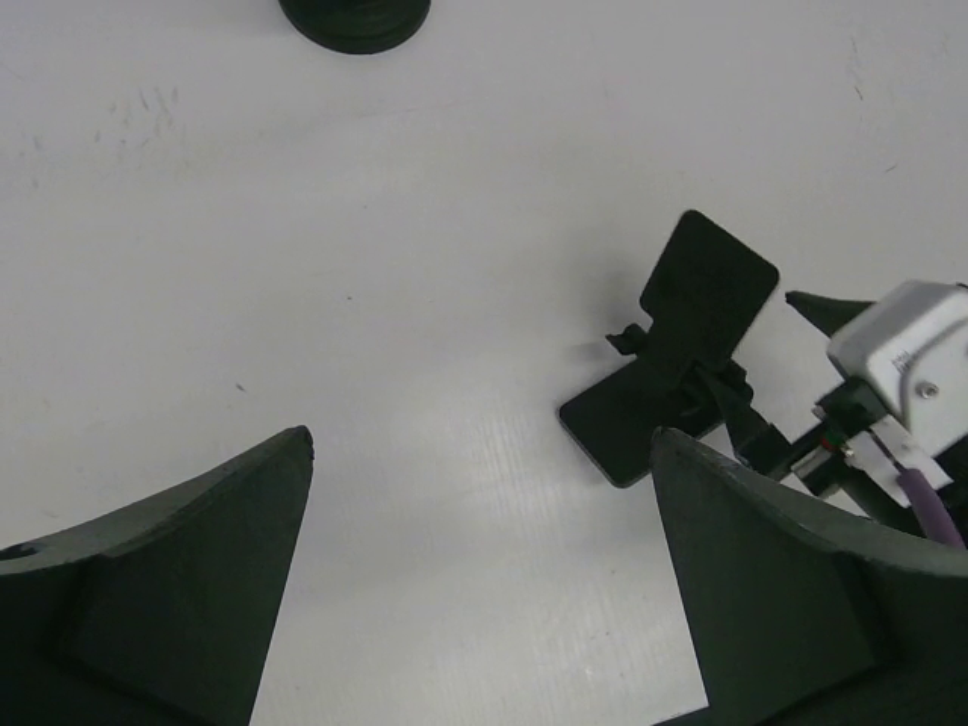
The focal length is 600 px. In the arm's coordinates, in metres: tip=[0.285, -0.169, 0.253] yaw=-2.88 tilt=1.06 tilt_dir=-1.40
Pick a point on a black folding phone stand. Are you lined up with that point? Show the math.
Black folding phone stand: at (707, 291)
Where the gripper would land if it went straight down: (429, 460)
Error right in the picture ≈ 0.143 m
Error up in the picture ≈ 0.088 m
Picture right, in the arm's axes = (cos(yaw), sin(yaw)) = (cos(-2.88), sin(-2.88)) = (-0.966, -0.259)
Picture up, in the arm's axes = (-sin(yaw), cos(yaw)) = (0.259, -0.966)
Move = error right * picture right + error up * picture up = 0.143 * (-0.966, -0.259) + 0.088 * (0.259, -0.966) = (-0.115, -0.122) m
New position = tip + move = (0.285, -0.169) + (-0.115, -0.122) = (0.170, -0.291) m
Distance to move = sqrt((-0.115)^2 + (-0.122)^2) = 0.168 m
Lined up (within 0.02 m)? 0.168 >= 0.02, so no
